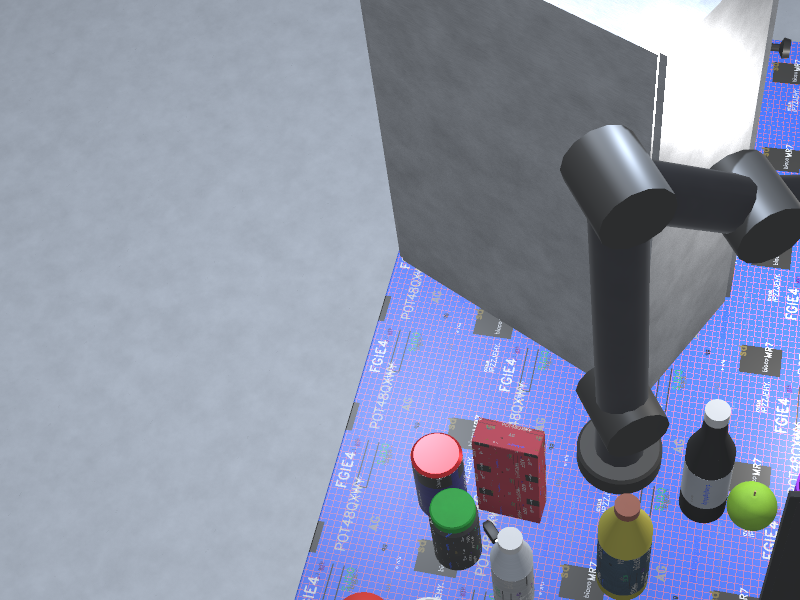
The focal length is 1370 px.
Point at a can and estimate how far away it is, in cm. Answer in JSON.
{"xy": [436, 467], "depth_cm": 171.7}
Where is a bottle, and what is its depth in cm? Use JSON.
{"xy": [708, 466], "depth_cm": 165.6}
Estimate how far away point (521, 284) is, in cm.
187.2
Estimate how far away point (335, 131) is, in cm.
325.7
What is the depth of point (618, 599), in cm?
171.8
